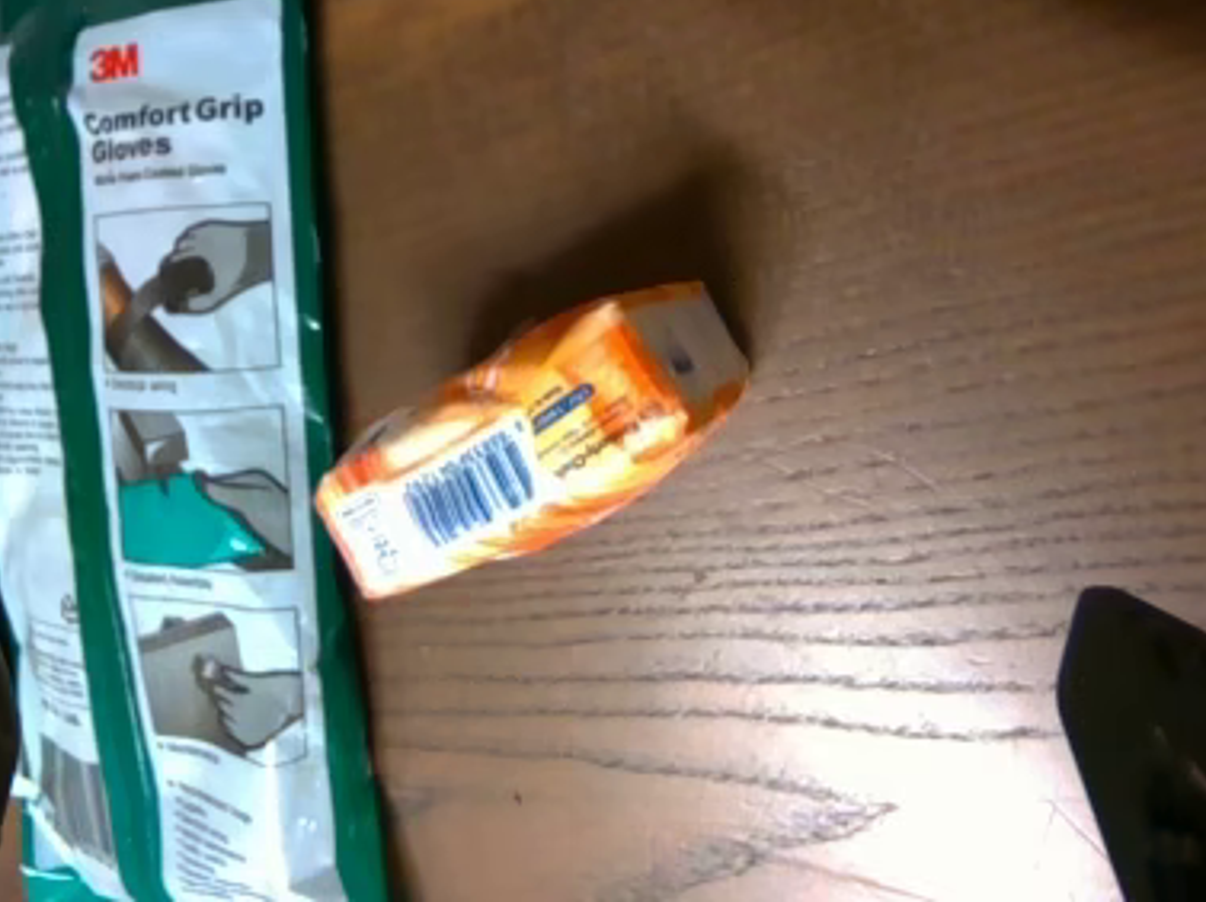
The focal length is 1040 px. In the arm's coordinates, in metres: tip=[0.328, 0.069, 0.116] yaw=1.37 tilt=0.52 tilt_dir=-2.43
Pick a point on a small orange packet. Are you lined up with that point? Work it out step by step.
Small orange packet: pixel (561, 427)
Spot straight below the gripper: (774, 426)
Gap right in the picture ≈ -0.025 m
Gap up in the picture ≈ 0.008 m
Picture right, in the arm's axes = (cos(yaw), sin(yaw)) = (cos(1.37), sin(1.37)) = (0.199, 0.980)
Picture up, in the arm's axes = (-sin(yaw), cos(yaw)) = (-0.980, 0.199)
Move = gap right × picture right + gap up × picture up = -0.025 × (0.199, 0.980) + 0.008 × (-0.980, 0.199) = (-0.013, -0.023) m
Target = tip + move = (0.328, 0.069) + (-0.013, -0.023) = (0.315, 0.046) m
Length of the move = √((-0.013)² + (-0.023)²) = 0.026 m
Lined up (within 0.02 m)? 0.026 ≥ 0.02, so no
